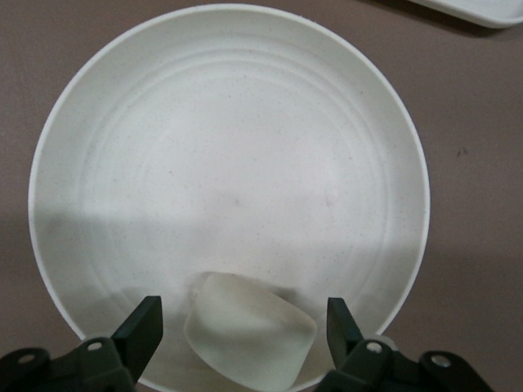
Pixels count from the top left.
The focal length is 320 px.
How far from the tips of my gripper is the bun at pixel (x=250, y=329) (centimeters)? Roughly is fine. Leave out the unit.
2
